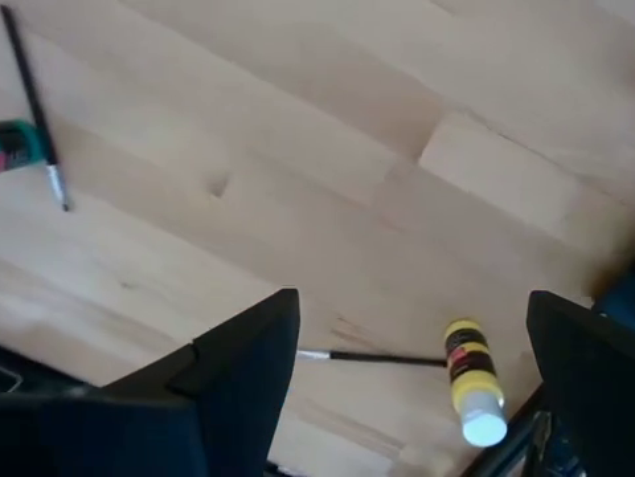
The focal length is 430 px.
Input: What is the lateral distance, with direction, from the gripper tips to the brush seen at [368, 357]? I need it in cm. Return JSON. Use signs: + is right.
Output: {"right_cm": -1.9}
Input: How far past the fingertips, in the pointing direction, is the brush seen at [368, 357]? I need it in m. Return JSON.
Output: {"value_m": 0.211}
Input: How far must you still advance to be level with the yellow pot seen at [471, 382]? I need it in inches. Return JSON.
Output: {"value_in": 5.4}
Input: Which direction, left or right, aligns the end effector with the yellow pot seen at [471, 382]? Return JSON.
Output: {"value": "right"}
